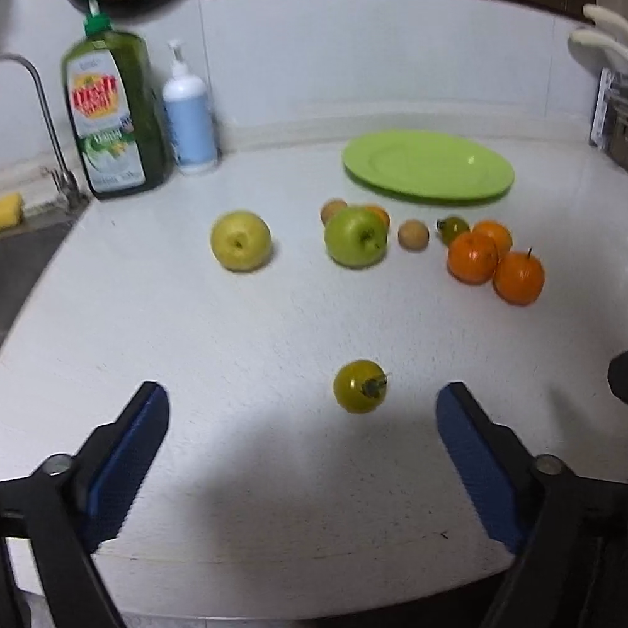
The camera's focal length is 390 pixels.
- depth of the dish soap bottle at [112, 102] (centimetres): 39.2
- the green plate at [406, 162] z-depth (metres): 0.486
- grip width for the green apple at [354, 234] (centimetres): 5.0
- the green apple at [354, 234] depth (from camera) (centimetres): 29.5
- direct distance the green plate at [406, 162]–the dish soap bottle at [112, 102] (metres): 0.385
